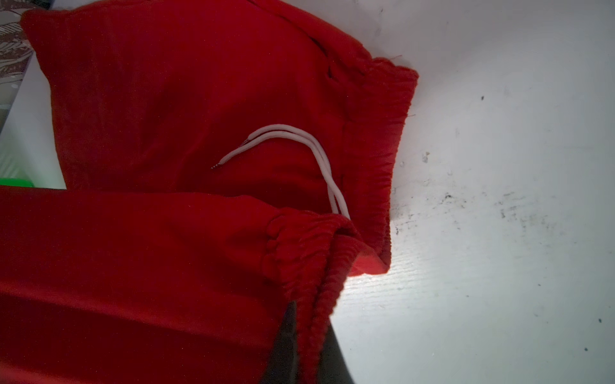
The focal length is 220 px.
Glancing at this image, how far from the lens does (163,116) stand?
25.2 centimetres

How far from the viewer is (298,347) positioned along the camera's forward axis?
7.0 centimetres

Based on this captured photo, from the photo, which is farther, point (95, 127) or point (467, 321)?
point (95, 127)

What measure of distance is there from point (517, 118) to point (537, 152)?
26mm

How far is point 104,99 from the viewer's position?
0.285 m

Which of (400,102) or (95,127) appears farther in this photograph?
(95,127)

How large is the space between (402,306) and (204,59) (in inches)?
11.62

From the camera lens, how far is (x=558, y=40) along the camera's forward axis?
0.131 meters

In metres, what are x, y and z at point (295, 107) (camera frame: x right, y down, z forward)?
(-0.009, -0.068, 0.191)

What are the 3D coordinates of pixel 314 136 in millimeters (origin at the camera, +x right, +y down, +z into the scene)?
(7, -43, 191)

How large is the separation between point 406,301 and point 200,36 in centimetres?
30.9

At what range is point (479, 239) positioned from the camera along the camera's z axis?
0.555ft

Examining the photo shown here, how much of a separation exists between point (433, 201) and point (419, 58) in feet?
0.339

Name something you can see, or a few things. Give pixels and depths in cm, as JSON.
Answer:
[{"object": "waistband", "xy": [375, 149], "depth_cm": 17.3}]

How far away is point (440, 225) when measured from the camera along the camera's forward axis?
17.8 centimetres

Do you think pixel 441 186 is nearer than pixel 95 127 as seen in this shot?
Yes

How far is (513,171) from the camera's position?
0.152m

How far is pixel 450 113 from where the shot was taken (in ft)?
0.520
